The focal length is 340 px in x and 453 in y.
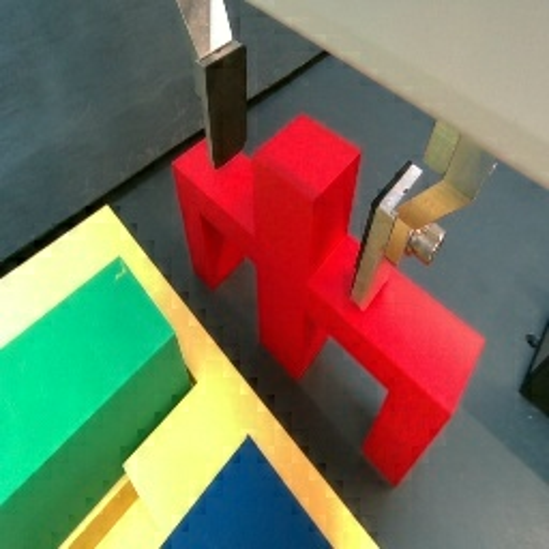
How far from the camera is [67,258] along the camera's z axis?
0.164 metres

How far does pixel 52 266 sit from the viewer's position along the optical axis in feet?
0.529

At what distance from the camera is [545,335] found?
7.74 inches

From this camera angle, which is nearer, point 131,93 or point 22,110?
point 22,110

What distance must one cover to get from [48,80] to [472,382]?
0.317 m

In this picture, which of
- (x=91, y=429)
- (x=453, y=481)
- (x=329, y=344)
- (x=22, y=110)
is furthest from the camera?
(x=22, y=110)

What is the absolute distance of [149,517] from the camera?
0.133 metres

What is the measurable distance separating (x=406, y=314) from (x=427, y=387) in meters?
0.024

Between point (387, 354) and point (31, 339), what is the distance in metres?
0.123

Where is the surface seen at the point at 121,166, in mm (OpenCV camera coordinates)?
(-116, -66, 264)

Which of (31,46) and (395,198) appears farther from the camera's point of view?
(31,46)

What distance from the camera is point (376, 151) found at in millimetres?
298

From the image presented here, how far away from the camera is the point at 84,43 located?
9.87 inches

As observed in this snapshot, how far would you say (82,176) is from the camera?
0.819ft

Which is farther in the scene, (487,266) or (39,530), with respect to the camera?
(487,266)

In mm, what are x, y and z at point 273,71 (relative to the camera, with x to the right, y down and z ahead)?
(6, -158, 343)

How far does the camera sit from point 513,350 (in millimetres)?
200

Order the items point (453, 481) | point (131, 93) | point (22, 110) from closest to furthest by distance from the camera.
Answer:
1. point (453, 481)
2. point (22, 110)
3. point (131, 93)

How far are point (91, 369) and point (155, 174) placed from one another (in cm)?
20.3

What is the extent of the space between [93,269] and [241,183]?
78mm

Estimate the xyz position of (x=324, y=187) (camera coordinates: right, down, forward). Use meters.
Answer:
(0.020, -0.024, 0.119)

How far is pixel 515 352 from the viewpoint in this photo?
0.199 metres

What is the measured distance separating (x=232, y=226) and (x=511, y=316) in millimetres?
183
